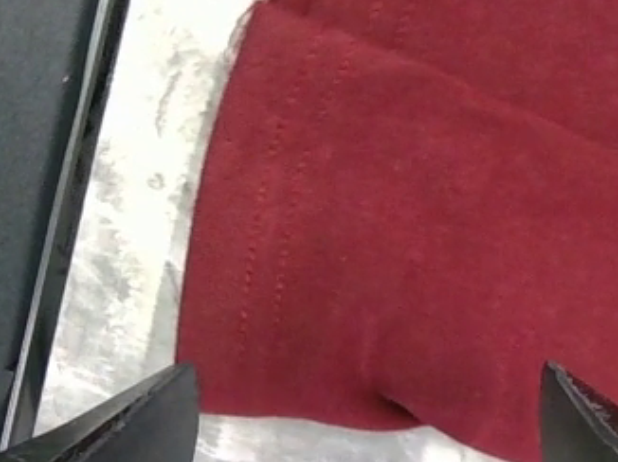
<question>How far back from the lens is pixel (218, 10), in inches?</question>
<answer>approximately 6.4 inches</answer>
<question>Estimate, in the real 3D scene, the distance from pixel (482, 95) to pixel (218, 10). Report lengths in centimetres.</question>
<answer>approximately 5.9 centimetres</answer>
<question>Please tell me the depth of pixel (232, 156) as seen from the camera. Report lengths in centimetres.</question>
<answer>approximately 15.9 centimetres</answer>
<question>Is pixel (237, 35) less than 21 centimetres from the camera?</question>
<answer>yes</answer>
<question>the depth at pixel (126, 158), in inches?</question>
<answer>approximately 6.6 inches</answer>
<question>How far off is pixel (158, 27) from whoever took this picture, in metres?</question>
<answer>approximately 0.163 metres</answer>
